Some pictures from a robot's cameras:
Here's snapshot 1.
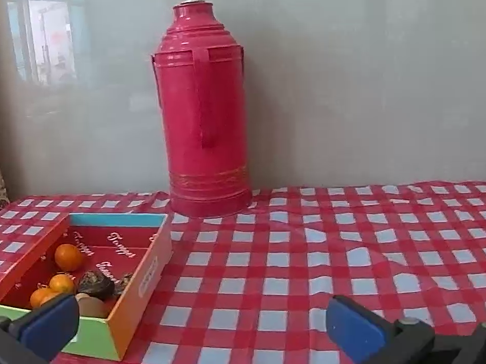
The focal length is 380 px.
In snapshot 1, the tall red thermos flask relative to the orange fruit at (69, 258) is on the right.
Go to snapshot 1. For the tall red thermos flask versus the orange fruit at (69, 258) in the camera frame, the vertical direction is up.
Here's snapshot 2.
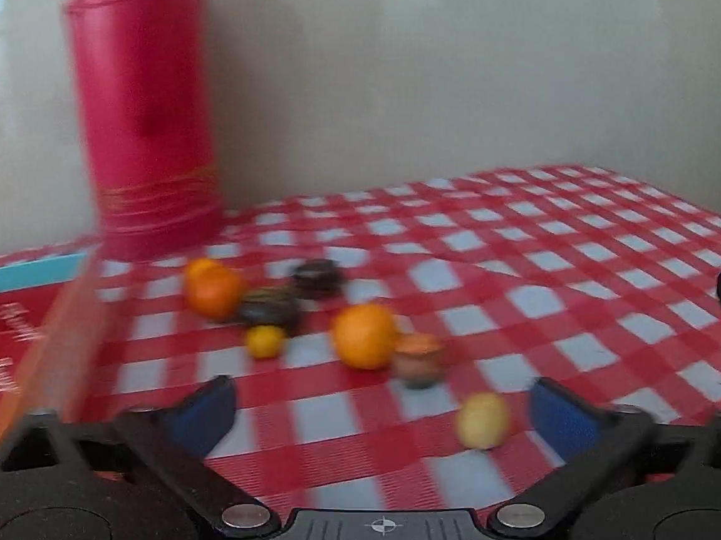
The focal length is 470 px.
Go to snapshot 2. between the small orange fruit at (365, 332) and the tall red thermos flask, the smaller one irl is the small orange fruit.
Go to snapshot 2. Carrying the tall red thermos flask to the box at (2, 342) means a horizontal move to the left in the frame.
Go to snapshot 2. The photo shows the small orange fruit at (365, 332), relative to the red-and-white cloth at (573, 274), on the left.
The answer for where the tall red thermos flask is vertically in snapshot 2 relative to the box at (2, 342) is up.
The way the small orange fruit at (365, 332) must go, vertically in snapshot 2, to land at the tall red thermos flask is up.
